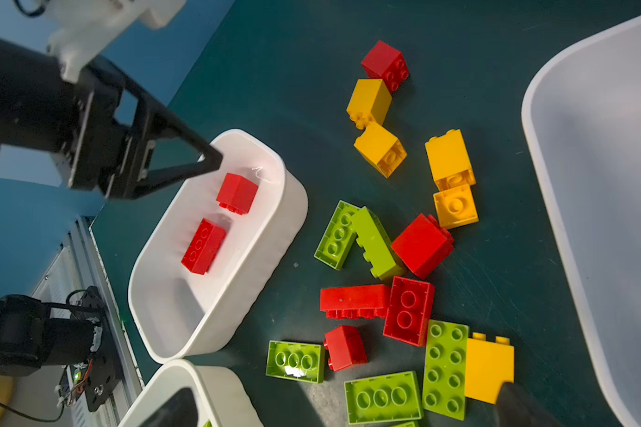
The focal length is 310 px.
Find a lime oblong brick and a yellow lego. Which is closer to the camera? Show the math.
Lime oblong brick: at (295, 359), depth ~ 31.4 cm
Yellow lego: at (446, 149), depth ~ 27.6 cm
Depths: 27.6 < 31.4
Answer: yellow lego
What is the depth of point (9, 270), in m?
0.657
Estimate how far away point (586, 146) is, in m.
0.244
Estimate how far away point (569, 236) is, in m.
0.185
